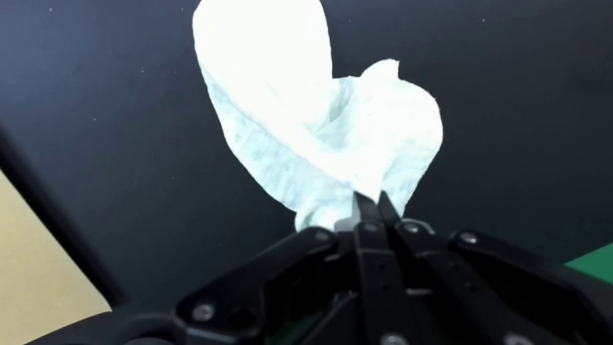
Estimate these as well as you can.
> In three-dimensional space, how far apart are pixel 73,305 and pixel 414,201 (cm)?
around 39.1 centimetres
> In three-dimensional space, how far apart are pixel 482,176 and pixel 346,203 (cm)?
around 28.5 centimetres
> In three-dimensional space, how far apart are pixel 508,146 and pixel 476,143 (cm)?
around 3.8 centimetres
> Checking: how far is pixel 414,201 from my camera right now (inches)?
around 15.5 inches
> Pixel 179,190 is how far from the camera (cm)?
around 36.1 centimetres
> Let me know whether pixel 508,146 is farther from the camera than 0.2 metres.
yes
